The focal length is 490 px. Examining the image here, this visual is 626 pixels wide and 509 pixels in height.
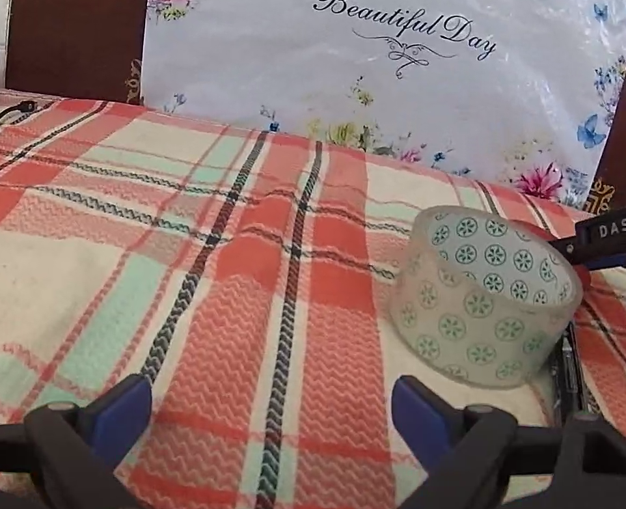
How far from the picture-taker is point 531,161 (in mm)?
448

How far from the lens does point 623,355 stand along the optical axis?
0.239 m

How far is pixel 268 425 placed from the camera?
0.510ft

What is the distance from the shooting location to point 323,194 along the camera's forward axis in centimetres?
31.1

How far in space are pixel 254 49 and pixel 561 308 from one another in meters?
0.345

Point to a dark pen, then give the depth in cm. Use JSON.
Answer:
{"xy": [569, 372], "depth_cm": 19.5}

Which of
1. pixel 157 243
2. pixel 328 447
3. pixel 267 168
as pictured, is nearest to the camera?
pixel 328 447

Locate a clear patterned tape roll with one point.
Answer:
[478,307]

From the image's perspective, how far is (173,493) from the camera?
0.405 ft

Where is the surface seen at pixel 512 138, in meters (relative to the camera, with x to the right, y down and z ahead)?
(0.196, -0.113, 0.438)

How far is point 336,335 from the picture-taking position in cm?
20.3

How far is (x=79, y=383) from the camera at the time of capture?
147mm

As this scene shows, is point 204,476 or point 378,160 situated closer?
point 204,476

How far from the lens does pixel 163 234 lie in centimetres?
23.6

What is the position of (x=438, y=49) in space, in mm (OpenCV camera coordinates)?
(116, -185, 403)

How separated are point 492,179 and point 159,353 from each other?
0.392 m

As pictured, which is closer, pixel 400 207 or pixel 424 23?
pixel 400 207

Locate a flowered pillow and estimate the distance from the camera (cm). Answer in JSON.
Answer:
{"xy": [381, 47], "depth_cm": 40.5}

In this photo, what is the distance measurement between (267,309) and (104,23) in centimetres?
36.0

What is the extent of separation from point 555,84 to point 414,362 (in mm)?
355
